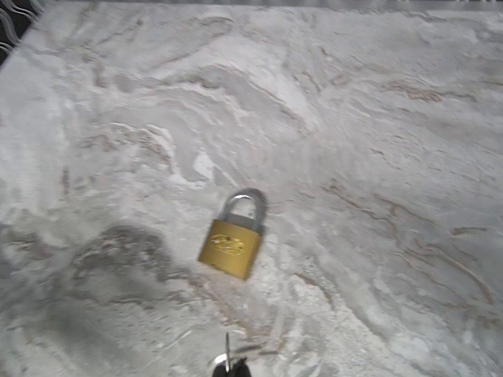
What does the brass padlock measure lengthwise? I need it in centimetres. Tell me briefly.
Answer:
7.9 centimetres end to end.
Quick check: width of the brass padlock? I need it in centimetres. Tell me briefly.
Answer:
The brass padlock: about 4.6 centimetres.
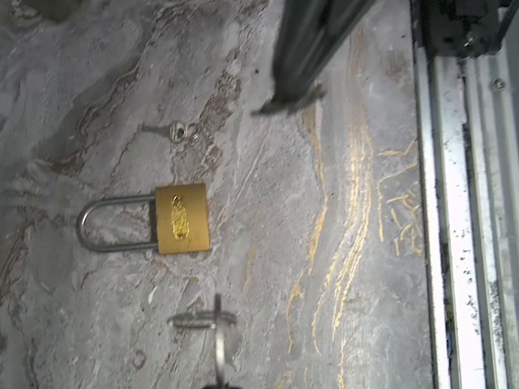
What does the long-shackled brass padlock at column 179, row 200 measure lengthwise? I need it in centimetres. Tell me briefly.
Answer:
12.0 centimetres end to end.
